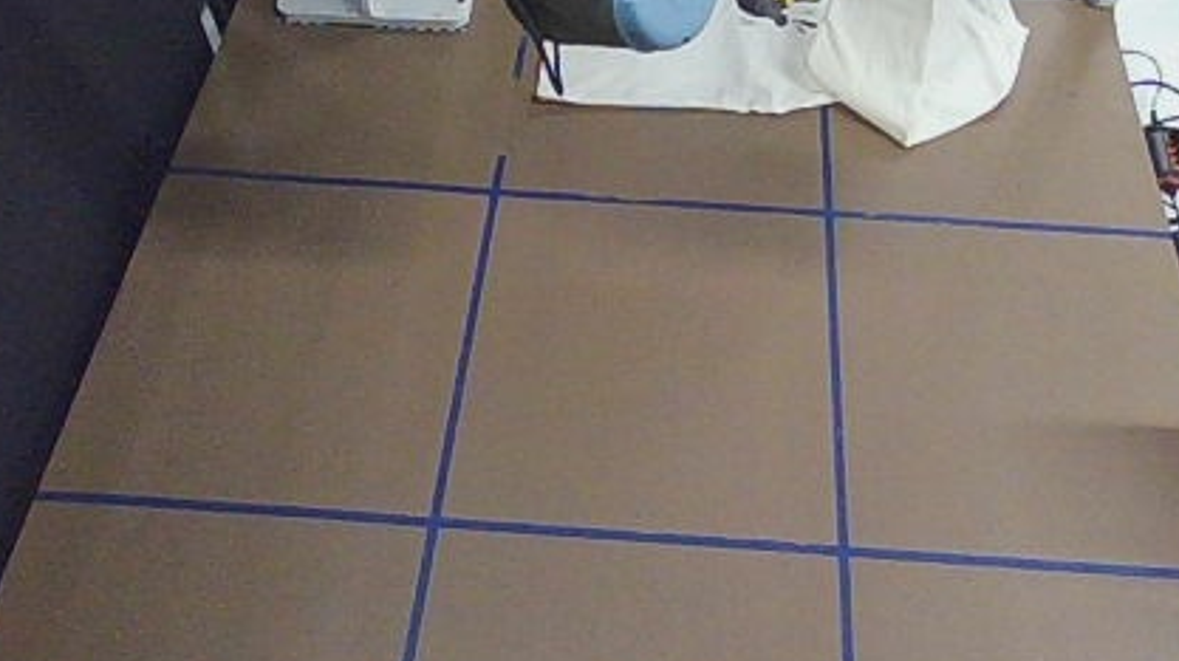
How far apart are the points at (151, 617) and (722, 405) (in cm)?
58.1
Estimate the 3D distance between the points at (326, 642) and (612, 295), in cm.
45.2
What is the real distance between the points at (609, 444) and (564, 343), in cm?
12.9
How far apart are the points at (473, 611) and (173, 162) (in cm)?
67.6
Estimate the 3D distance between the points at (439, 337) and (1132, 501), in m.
0.73
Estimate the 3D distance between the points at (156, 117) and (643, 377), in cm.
71.9
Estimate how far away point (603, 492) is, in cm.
103.6
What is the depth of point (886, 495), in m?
1.04
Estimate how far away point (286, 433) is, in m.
1.07
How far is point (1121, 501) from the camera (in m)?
1.03
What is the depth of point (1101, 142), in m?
1.30
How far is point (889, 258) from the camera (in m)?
1.20
